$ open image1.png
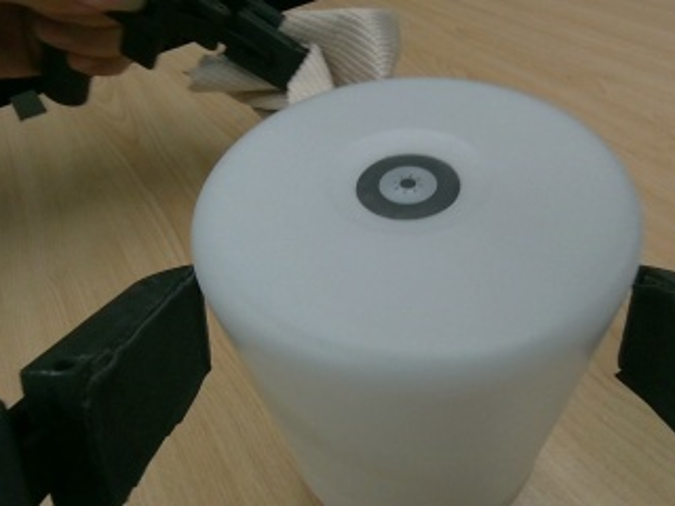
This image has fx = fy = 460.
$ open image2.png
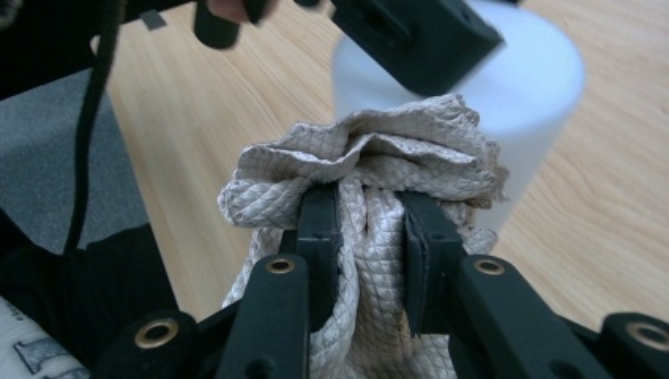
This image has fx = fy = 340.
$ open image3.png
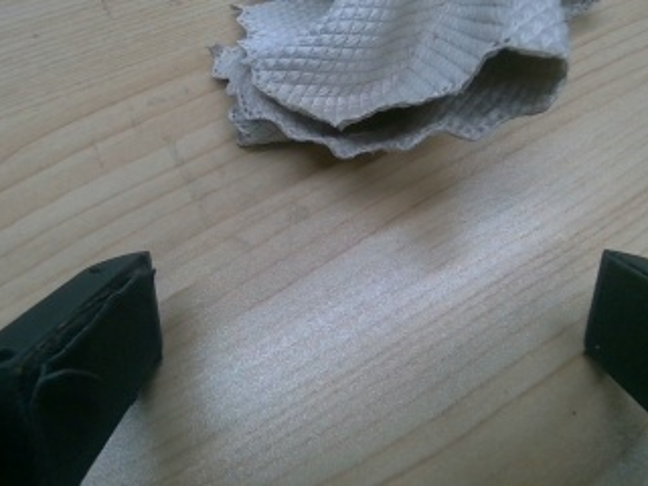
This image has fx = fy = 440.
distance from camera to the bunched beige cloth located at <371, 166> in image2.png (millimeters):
99
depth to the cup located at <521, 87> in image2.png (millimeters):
102
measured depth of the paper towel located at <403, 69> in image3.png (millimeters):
100
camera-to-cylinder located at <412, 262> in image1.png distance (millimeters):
64
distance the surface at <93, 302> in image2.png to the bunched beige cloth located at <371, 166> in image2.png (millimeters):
269
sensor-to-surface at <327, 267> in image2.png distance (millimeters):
75
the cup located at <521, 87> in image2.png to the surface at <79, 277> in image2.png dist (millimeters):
329
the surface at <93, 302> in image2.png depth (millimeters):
260
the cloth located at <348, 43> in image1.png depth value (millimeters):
221
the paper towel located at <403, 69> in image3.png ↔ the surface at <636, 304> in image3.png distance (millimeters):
66
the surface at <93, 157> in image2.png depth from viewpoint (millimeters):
1198
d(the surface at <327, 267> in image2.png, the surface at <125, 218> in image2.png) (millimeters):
1141
